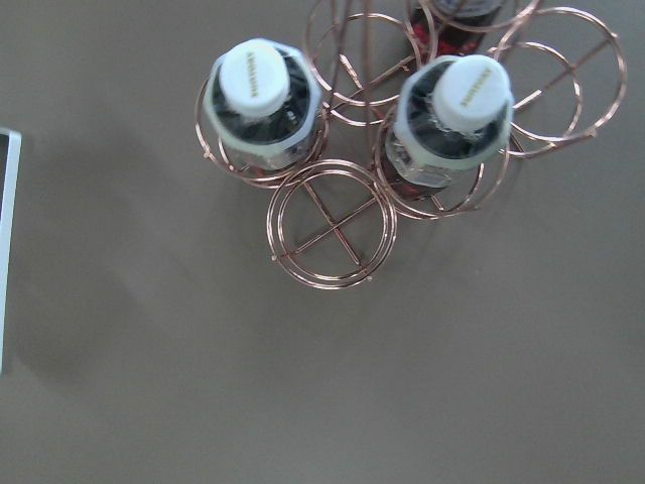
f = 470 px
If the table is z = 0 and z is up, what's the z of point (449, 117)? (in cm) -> 16.8
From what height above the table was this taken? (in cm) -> 41.0
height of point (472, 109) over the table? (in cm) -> 17.2
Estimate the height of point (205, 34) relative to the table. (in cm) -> 0.0
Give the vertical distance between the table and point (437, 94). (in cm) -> 16.7
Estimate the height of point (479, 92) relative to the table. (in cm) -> 17.2
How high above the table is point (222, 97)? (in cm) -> 14.6
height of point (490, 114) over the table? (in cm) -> 17.2
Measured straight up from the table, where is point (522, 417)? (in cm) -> 0.0
